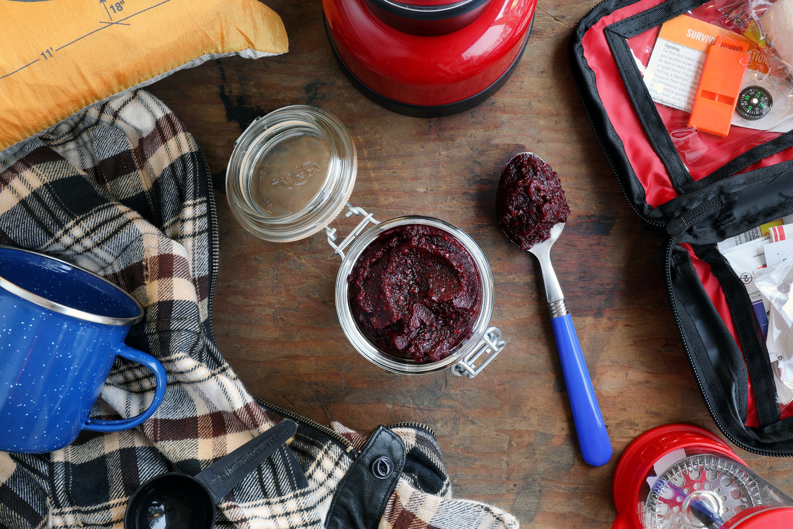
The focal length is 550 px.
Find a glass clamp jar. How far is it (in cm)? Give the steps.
Pixel: (312, 196)
Edges: (247, 129), (483, 367)
Apparent size = √((483 - 247)² + (367 - 129)²) = 335 px
True size ≈ 19.6 cm
Depth = focal length · true size / apparent size = 550 · 19.6 / 335 = 32.2 cm
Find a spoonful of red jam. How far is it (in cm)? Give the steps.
Pixel: (536, 235)
Edges: (517, 155), (600, 464)
Apparent size = √((600 - 517)² + (464 - 155)²) = 320 px
True size ≈ 18.4 cm
Depth = focal length · true size / apparent size = 550 · 18.4 / 320 = 31.6 cm
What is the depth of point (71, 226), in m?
0.30
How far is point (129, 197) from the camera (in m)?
0.32
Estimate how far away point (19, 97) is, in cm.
26.8
